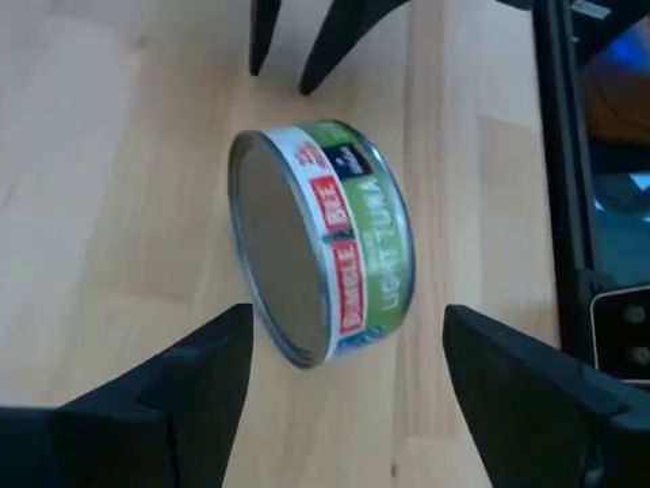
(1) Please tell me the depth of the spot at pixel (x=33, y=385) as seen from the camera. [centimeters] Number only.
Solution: 15.1
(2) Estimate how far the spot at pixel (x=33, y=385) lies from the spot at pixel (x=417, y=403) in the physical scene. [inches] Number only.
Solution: 6.1
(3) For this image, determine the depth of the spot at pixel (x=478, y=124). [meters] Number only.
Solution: 0.262
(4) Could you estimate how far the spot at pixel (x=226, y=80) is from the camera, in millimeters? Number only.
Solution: 218
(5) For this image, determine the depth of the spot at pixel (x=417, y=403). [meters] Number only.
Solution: 0.196
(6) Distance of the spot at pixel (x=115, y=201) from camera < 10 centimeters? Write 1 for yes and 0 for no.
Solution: 0
